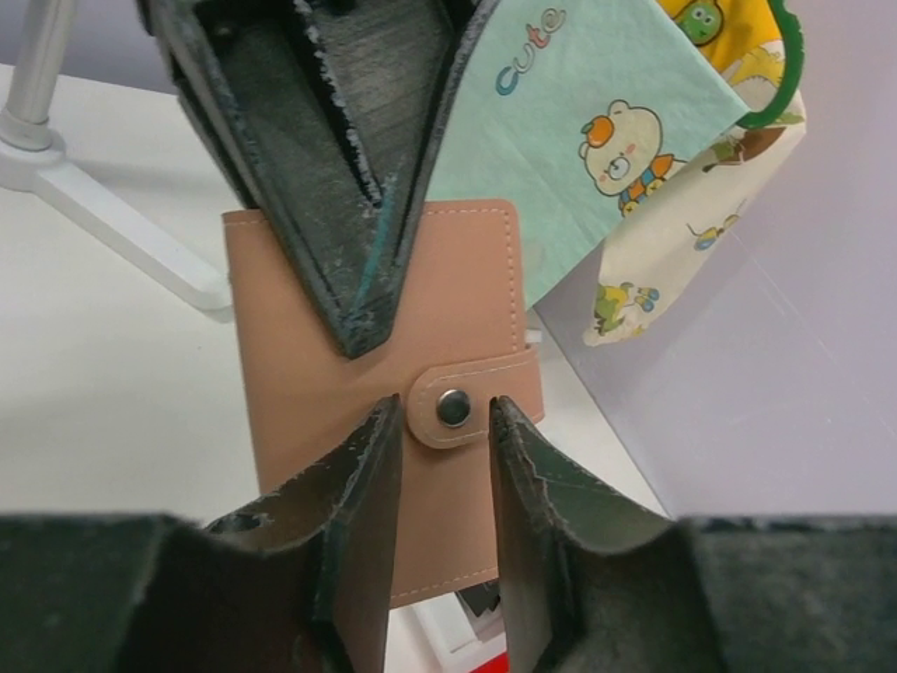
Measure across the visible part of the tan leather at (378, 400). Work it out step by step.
Actual size ≈ 7.5 cm
Edges: (250, 418), (538, 379)
Size in the image = √((538 - 250)² + (418 - 379)²) = 291 px
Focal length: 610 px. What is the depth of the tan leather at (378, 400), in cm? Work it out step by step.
Distance = focal length × actual size / size in the image = 610 × 7.5 / 291 = 15.7 cm
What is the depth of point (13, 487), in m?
0.33
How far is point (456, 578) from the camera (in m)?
0.16
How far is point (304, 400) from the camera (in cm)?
14.8
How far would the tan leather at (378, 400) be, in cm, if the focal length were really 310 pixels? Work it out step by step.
Distance = focal length × actual size / size in the image = 310 × 7.5 / 291 = 8.0 cm
